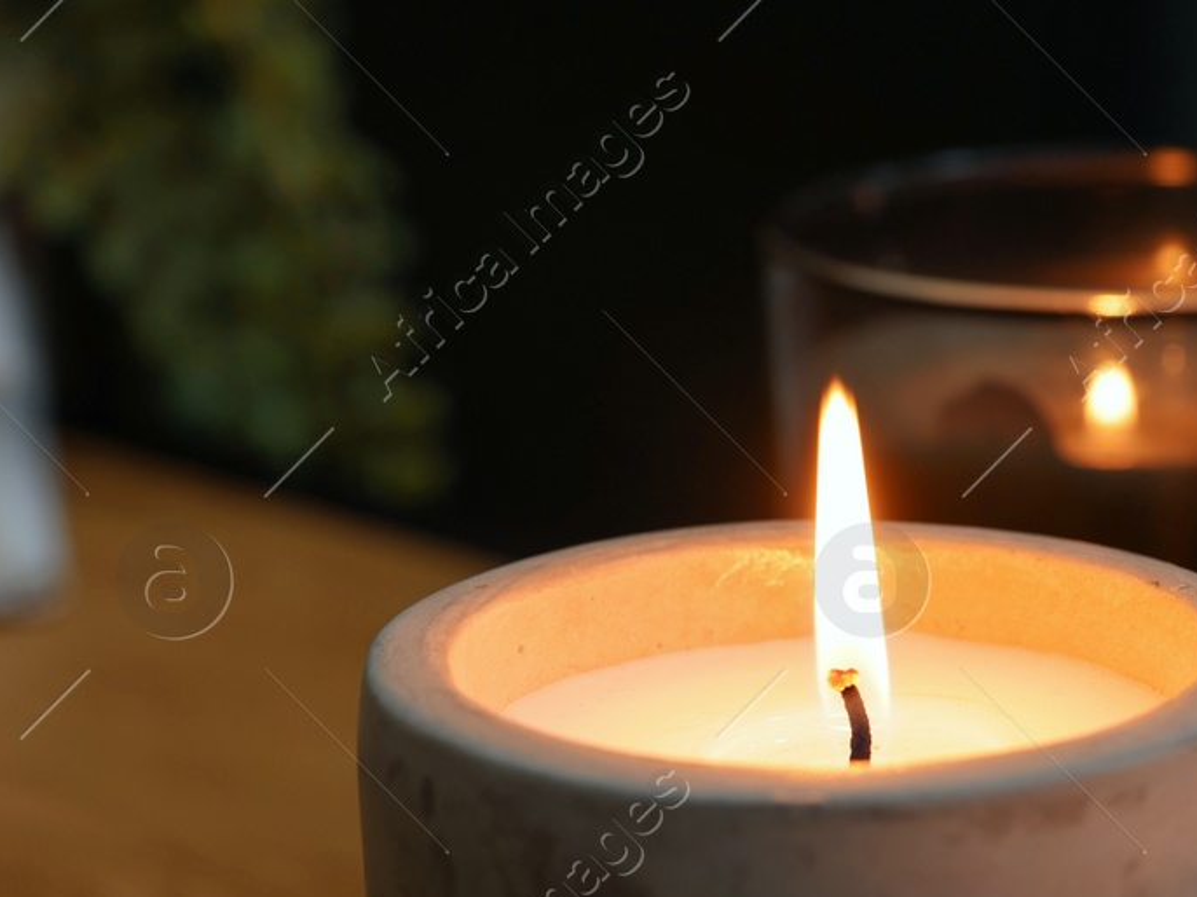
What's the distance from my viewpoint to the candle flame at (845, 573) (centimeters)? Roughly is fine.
38 cm

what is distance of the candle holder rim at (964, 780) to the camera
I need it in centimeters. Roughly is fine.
34 cm

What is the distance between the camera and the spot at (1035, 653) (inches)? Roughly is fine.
16 in

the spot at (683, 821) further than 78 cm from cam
nope

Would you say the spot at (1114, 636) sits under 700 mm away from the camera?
yep

